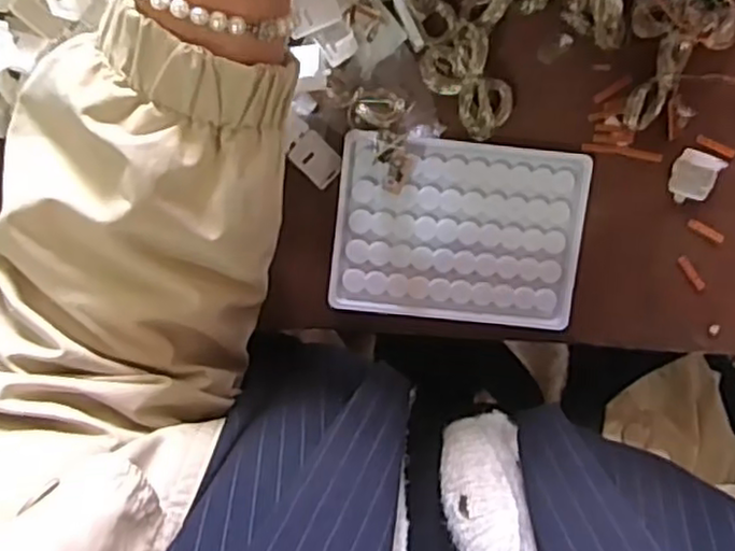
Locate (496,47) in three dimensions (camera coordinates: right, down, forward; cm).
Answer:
(6.8, -11.9, 37.9)

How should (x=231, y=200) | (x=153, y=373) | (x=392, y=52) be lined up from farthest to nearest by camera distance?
1. (x=392, y=52)
2. (x=153, y=373)
3. (x=231, y=200)

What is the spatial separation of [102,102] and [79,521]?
5.70 inches

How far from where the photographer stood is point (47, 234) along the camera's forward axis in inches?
11.40

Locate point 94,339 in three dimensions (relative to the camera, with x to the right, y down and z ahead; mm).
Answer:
(-116, 27, 306)

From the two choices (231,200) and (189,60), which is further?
(231,200)

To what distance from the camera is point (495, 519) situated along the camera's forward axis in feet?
0.905

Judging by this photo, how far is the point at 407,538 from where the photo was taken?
0.284 meters

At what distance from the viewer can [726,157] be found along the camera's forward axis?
386mm

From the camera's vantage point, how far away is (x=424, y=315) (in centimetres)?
39.2

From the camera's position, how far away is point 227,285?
309 mm

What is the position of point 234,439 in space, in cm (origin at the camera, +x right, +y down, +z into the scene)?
(-5.7, 7.0, 30.8)

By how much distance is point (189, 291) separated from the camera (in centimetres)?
30.1

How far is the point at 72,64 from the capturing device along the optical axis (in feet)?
0.896

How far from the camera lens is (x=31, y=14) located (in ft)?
1.142

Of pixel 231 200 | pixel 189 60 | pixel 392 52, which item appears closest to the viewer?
pixel 189 60

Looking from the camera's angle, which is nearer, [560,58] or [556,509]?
[556,509]

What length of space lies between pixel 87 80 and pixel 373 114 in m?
0.149

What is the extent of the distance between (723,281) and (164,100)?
1.027ft

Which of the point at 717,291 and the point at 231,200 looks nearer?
the point at 231,200

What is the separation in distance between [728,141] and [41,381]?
359mm

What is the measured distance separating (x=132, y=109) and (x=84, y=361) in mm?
109

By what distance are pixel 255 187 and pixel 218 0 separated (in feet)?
0.237
